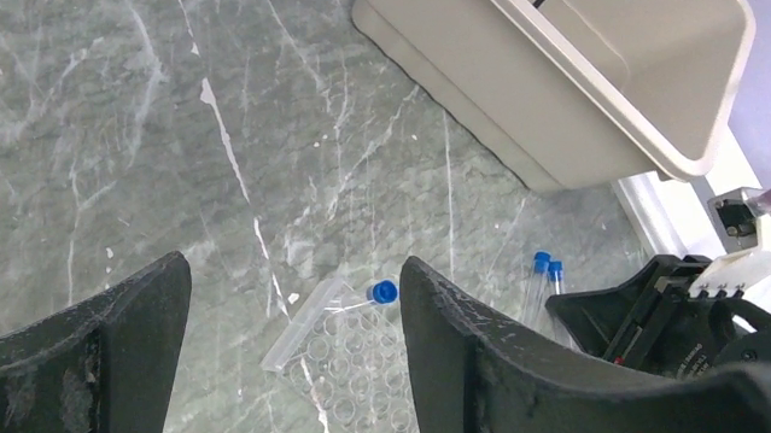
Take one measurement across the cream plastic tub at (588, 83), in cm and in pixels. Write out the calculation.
True size ≈ 29.1 cm
Edge pixels: (383, 50), (748, 50)
Size in pixels = 748 - 383 = 365 px
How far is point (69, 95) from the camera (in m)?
0.35
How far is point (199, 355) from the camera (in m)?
0.34
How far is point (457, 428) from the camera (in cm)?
8.8
